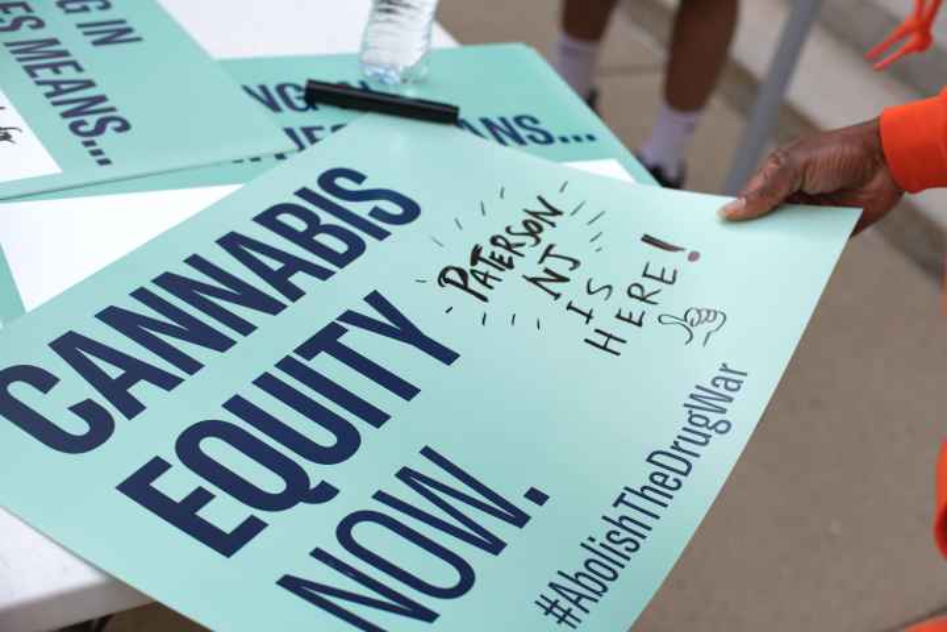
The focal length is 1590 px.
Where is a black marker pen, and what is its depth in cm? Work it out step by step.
Pixel: (380, 103)
Endpoints: (307, 90), (459, 116)
Span in the image = √((459 − 307)² + (116 − 90)²) = 154 px
True span ≈ 13.5 cm
Depth = focal length × true span ÷ span in the image = 1590 × 13.5 ÷ 154 = 139.4 cm
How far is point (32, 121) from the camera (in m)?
1.31
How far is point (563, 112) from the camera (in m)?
1.47
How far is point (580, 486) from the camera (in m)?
1.10
